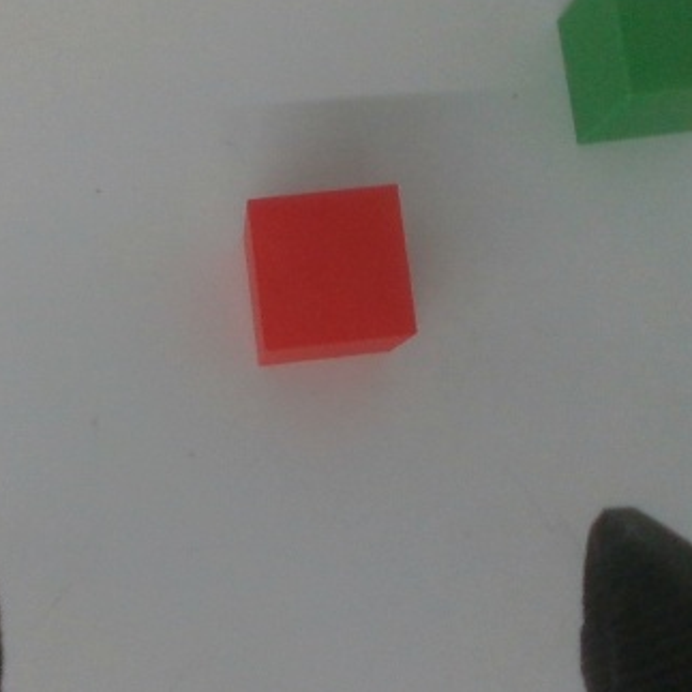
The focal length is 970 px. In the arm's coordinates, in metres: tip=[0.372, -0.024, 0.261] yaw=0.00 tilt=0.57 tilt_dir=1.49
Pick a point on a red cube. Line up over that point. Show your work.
Red cube: at (328, 275)
Spot straight below the gripper: (263, 549)
Error right in the image ≈ 0.023 m
Error up in the image ≈ 0.085 m
Image right, in the arm's axes = (cos(yaw), sin(yaw)) = (cos(0.00), sin(0.00)) = (1.000, 0.000)
Image up, in the arm's axes = (-sin(yaw), cos(yaw)) = (0.000, 1.000)
Move = error right × image right + error up × image up = 0.023 × (1.000, 0.000) + 0.085 × (0.000, 1.000) = (0.023, 0.085) m
New position = tip + move = (0.372, -0.024) + (0.023, 0.085) = (0.395, 0.061) m
Length of the move = √(0.023² + 0.085²) = 0.088 m
Already lined up (within 0.02 m)? 0.088 ≥ 0.02, so no
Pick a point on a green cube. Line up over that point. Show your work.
Green cube: at (665, 46)
Spot straight below the gripper: (263, 549)
Error right in the image ≈ 0.138 m
Error up in the image ≈ 0.159 m
Image right, in the arm's axes = (cos(yaw), sin(yaw)) = (cos(0.00), sin(0.00)) = (1.000, 0.000)
Image up, in the arm's axes = (-sin(yaw), cos(yaw)) = (0.000, 1.000)
Move = error right × image right + error up × image up = 0.138 × (1.000, 0.000) + 0.159 × (0.000, 1.000) = (0.138, 0.159) m
New position = tip + move = (0.372, -0.024) + (0.138, 0.159) = (0.510, 0.135) m
Length of the move = √(0.138² + 0.159²) = 0.211 m
Already lined up (within 0.02 m)? 0.211 ≥ 0.02, so no
